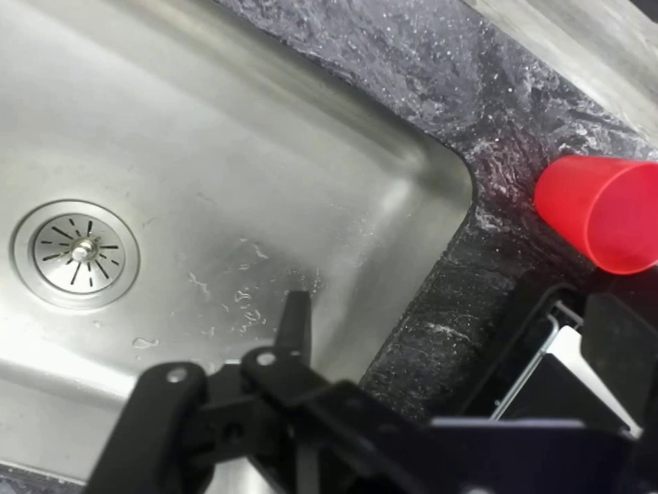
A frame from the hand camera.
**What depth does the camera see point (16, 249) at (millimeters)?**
Depth: 513 millimeters.

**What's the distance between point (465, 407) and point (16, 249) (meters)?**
About 0.452 meters apart.

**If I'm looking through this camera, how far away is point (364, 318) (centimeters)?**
It's 52.0 centimeters away.

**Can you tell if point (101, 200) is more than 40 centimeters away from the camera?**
yes

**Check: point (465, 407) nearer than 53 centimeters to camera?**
yes

